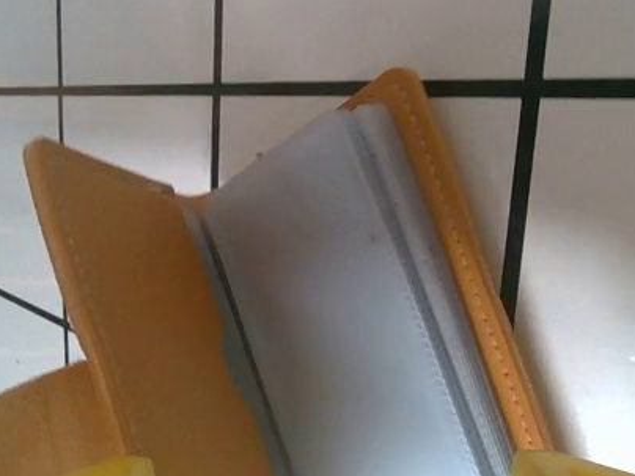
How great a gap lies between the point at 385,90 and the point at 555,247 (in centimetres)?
5.2

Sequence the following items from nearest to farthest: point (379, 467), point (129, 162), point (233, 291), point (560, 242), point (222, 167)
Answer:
point (560, 242) → point (379, 467) → point (233, 291) → point (222, 167) → point (129, 162)

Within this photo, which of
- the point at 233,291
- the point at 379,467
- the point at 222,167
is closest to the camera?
the point at 379,467

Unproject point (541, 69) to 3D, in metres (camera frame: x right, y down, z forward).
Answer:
(0.045, -0.034, 0.125)

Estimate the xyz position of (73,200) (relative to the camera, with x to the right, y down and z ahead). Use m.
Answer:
(-0.049, -0.007, 0.124)

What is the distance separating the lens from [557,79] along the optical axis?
0.123m

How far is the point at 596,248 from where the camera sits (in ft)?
0.398

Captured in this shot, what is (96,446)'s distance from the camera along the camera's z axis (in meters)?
0.117

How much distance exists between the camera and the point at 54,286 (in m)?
0.276

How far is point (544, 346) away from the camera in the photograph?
0.130 m

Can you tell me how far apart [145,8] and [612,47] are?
0.154 m

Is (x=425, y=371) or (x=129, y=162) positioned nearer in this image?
(x=425, y=371)

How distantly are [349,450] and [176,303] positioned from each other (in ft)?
0.182

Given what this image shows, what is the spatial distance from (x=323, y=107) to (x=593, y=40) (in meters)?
0.069

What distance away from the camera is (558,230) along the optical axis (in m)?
0.126

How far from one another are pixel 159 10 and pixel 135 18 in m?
0.014

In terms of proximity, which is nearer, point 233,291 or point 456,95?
point 456,95

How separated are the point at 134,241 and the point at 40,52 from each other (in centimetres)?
16.6

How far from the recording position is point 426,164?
0.138m

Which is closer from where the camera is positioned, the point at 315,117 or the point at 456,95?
the point at 456,95

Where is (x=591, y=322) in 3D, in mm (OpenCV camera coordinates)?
(55, 17, 123)

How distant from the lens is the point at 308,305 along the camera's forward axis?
0.504 ft

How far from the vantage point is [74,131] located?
25.1cm
